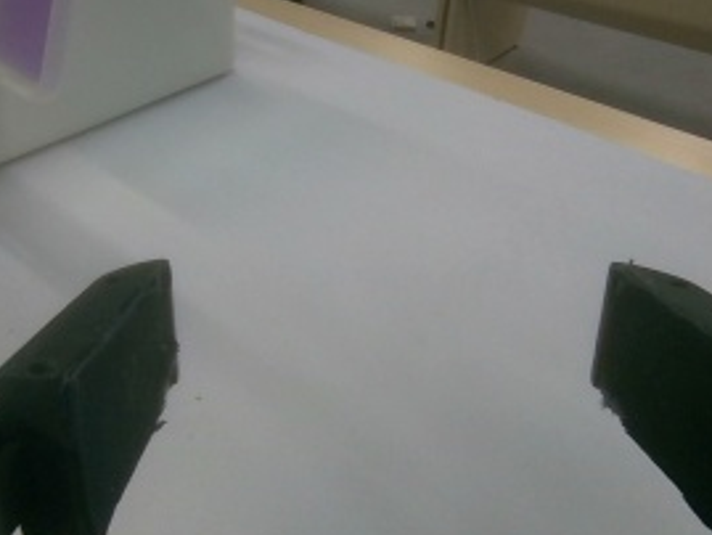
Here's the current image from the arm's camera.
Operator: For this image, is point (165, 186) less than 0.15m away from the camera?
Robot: No
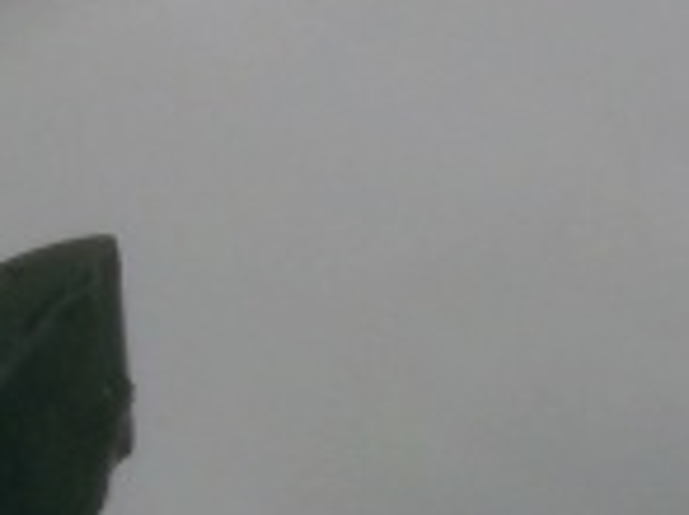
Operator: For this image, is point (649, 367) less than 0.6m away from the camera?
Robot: Yes
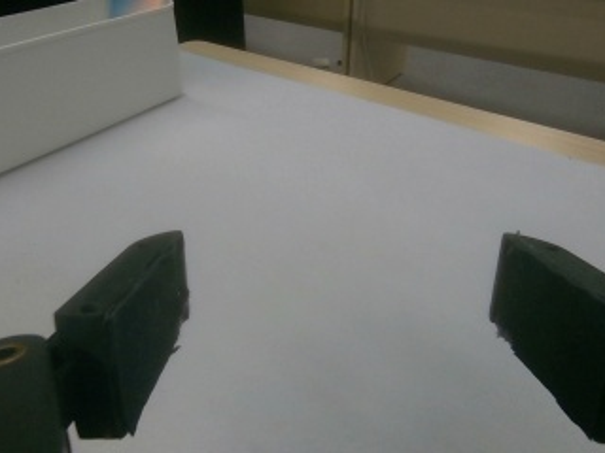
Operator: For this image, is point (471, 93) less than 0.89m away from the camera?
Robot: No
